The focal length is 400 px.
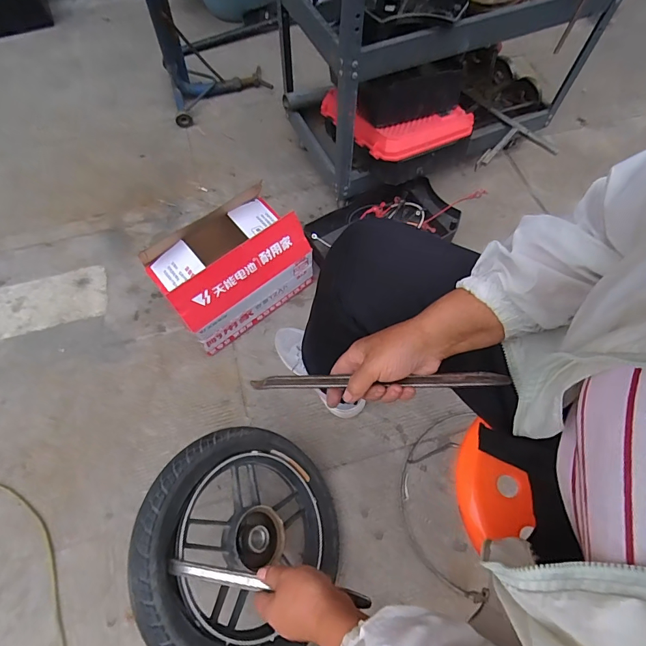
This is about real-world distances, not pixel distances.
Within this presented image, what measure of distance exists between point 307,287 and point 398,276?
1.685 ft

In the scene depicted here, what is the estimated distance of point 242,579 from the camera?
48.7cm

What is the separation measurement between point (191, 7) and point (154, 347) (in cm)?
144.0

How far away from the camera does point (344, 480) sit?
795 mm

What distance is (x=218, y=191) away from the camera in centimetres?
114.0

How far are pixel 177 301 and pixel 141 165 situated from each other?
0.67 metres

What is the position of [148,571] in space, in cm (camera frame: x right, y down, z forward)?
(-22.2, 31.7, 51.0)

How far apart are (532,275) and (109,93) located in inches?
61.33

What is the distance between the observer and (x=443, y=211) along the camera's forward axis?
1020 mm

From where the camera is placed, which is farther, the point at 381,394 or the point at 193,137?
the point at 193,137

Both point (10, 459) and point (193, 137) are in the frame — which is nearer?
point (10, 459)

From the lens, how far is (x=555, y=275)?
349mm

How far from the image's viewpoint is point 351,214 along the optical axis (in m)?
1.07

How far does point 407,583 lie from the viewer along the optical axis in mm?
725

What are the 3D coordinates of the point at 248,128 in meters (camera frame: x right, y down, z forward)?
(-0.234, -0.610, 1.255)

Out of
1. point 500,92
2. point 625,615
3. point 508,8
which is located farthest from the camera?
point 500,92

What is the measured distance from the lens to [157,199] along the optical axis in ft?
3.70

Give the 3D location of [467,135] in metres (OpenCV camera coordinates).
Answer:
(0.341, -0.442, 0.945)

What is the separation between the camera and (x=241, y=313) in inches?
34.62

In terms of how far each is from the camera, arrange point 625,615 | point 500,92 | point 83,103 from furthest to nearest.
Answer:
point 83,103 → point 500,92 → point 625,615

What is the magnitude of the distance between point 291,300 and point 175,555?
1.924ft

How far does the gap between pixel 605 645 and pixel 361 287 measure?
379 millimetres

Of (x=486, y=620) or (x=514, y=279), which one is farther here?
(x=486, y=620)
